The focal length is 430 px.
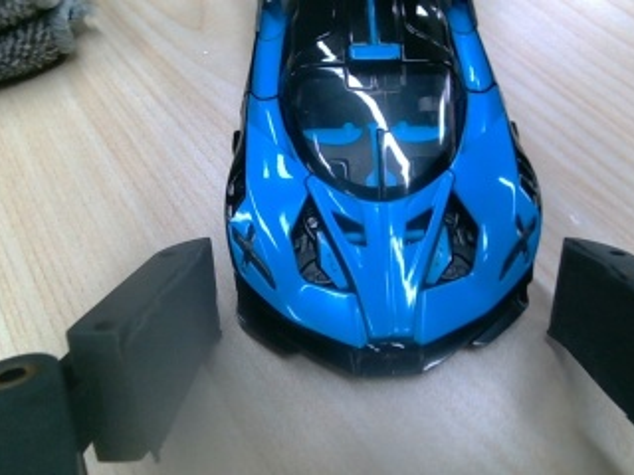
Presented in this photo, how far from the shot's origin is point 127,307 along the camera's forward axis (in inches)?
2.58

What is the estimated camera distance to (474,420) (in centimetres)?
9.0

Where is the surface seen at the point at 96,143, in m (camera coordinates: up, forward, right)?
(0.029, 0.135, -0.067)

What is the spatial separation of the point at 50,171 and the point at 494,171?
123 millimetres

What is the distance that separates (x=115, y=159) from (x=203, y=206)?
1.31 inches

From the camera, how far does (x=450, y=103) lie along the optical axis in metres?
0.098

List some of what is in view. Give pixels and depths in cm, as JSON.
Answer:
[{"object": "car", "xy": [379, 179], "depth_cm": 9.3}]

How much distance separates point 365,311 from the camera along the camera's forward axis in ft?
0.278

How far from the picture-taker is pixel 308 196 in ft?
0.309

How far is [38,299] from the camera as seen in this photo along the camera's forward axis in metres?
0.111

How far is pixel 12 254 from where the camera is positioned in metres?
0.118

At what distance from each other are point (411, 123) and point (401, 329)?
0.046 m

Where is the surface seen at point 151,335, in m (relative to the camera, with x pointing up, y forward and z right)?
(-0.015, 0.066, -0.025)

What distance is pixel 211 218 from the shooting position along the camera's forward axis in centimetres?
11.9

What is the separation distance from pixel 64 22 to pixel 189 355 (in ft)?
0.407

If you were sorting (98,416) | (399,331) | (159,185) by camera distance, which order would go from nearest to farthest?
(98,416), (399,331), (159,185)

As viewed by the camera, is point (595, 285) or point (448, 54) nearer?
point (595, 285)

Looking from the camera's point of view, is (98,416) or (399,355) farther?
(399,355)
